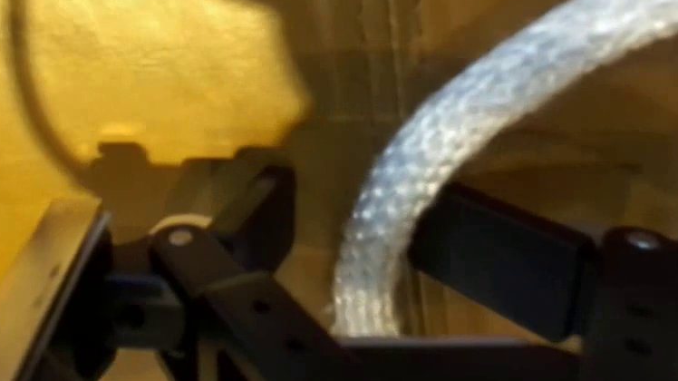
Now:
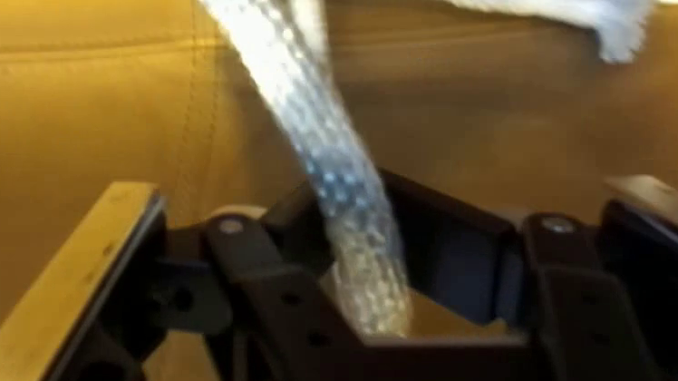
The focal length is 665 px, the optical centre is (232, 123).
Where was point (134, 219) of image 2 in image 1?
moved
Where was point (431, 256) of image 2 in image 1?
on the gripper
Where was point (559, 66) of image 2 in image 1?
out of view
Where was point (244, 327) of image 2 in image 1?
on the gripper
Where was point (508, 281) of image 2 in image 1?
on the gripper
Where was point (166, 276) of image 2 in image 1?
on the gripper
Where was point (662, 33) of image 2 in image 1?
out of view
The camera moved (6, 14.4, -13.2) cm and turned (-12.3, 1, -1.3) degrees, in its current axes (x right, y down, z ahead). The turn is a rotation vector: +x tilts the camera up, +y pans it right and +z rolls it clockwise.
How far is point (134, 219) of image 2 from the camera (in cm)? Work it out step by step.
In image 1: it moved, so can't triangulate
Depth by eye ≈ 12.2 cm
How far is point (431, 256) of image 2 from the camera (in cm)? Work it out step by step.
In image 1: it moves with the camera, so can't triangulate
Depth by eye ≈ 12.1 cm
